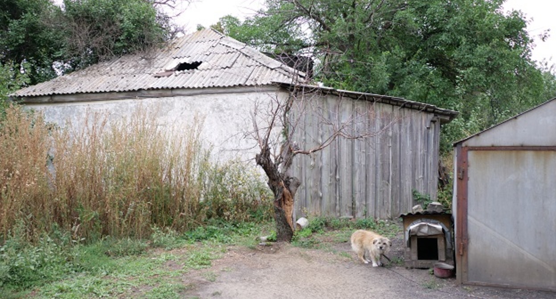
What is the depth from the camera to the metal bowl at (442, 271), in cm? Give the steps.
Edges: (433, 269), (454, 269)
Actual size across the view: about 25.1 cm
Size in pixels = 454 - 433 = 21 px
Focal length: about 480 px
Distance = focal length * actual size / size in pixels = 480 * 25.1 / 21 = 573.7 cm
